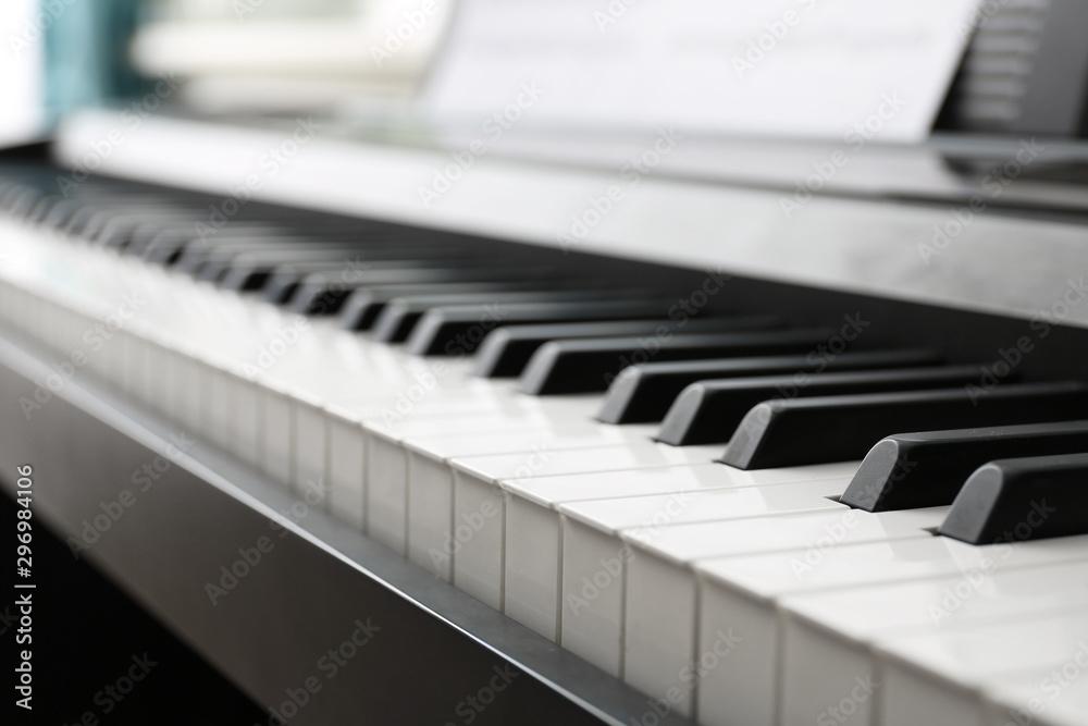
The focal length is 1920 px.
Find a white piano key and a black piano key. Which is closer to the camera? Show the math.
White piano key: pixel (557, 491), depth ~ 32.1 cm
Black piano key: pixel (695, 411), depth ~ 35.8 cm
Depths: 32.1 < 35.8
Closer to the camera: white piano key
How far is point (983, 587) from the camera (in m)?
0.278
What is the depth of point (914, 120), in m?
0.468
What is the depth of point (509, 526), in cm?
32.7
